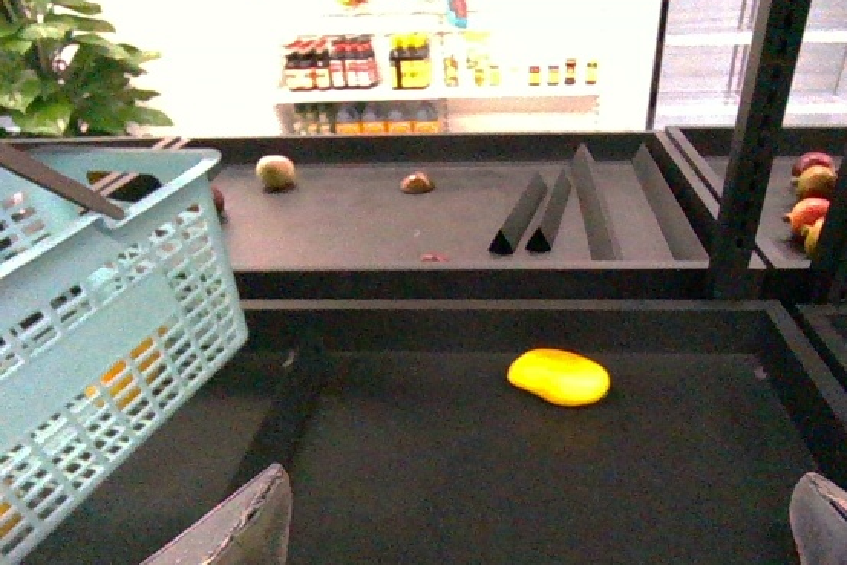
Would the yellow fruit at [567, 378] survive a crop that discards the left half of the image? yes
Pushing the yellow fruit at [567, 378] rightward: does that bring it nearer the image centre? no
